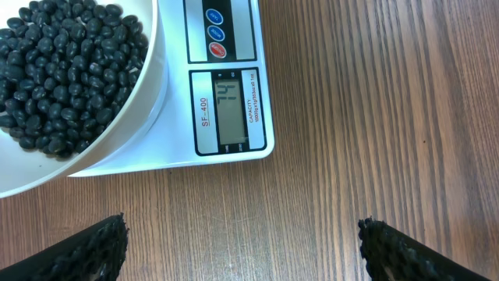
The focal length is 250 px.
<question>The gripper tips — how far from the bowl seen at [28, 168]?</question>
<answer>0.155 m</answer>
<question>Tell me how much farther the gripper must advance to line up with the scale seen at [208, 127].</question>
<answer>0.112 m</answer>
<question>Exercise: find the lateral displacement from the fingertips to the scale seen at [208, 127].</question>
<answer>Left 0.032 m</answer>
